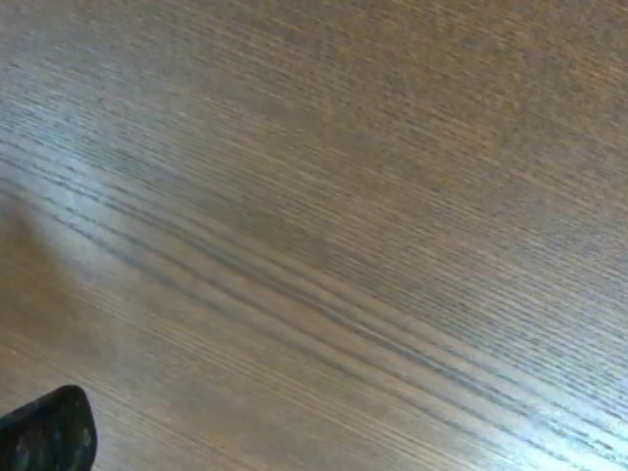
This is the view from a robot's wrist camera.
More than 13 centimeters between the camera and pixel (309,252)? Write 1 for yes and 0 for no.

1

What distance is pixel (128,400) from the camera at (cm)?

around 27.4 centimeters

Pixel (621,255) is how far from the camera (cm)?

around 18.6 centimeters

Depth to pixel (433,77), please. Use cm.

around 18.8 centimeters

